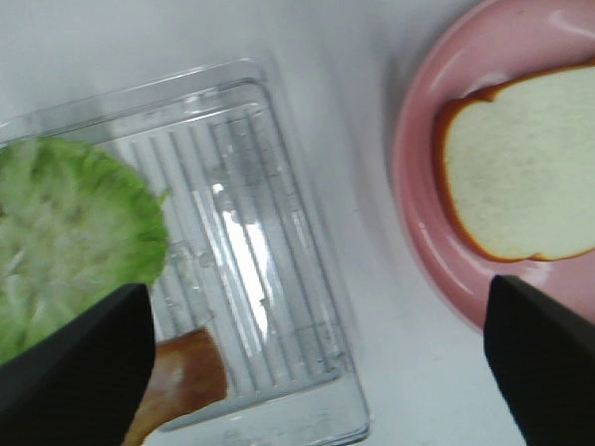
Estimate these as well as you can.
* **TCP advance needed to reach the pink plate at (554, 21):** 18.7 cm
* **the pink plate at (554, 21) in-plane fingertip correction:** 13.5 cm to the right, 5.9 cm up
